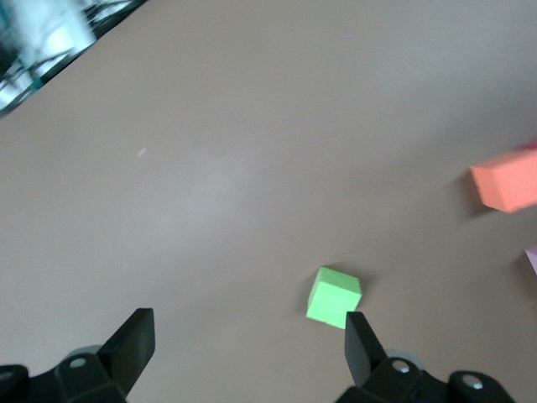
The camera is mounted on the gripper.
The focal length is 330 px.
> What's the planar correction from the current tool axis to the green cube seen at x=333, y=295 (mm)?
The gripper should go 98 millimetres to the right and 91 millimetres down.
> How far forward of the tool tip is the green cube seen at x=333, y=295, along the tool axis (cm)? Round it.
Roughly 29 centimetres ahead of the tips.
